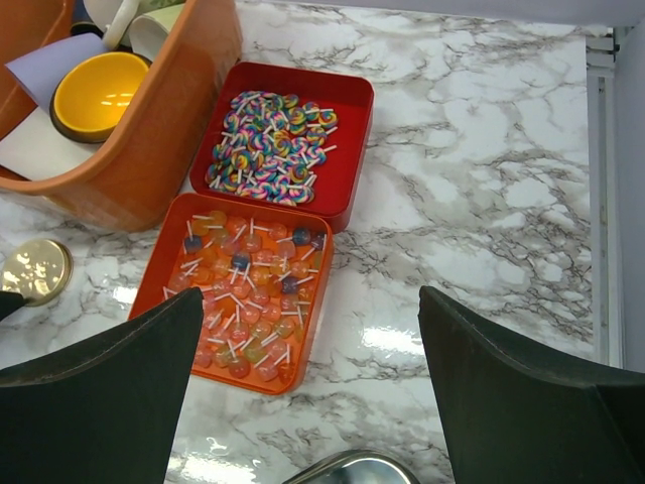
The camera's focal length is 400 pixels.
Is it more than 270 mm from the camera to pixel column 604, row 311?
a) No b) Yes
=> b
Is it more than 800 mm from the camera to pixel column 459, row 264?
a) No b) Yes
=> a
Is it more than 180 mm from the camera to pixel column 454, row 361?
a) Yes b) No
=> b
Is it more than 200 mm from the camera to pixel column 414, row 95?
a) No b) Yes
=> b
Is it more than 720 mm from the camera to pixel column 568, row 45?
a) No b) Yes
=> a
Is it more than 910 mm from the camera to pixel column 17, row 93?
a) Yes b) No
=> b
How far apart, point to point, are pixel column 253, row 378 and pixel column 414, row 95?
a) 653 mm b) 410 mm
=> b
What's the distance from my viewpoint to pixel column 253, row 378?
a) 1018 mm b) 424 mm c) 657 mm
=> b
